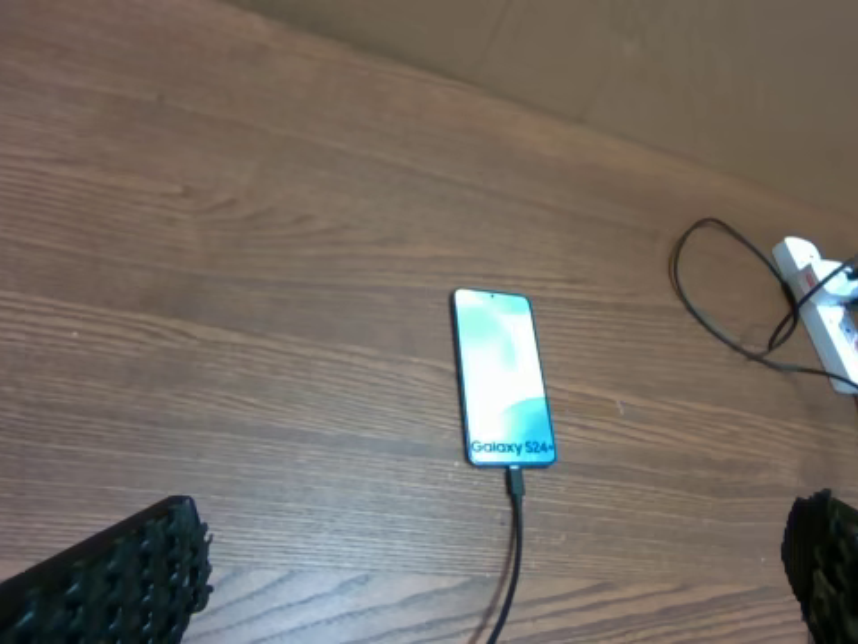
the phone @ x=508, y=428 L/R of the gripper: right
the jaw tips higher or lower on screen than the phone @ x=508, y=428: lower
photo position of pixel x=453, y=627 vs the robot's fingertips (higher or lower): lower
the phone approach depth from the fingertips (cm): 30.4
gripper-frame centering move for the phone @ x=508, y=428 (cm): 1.9 right, then 20.4 down
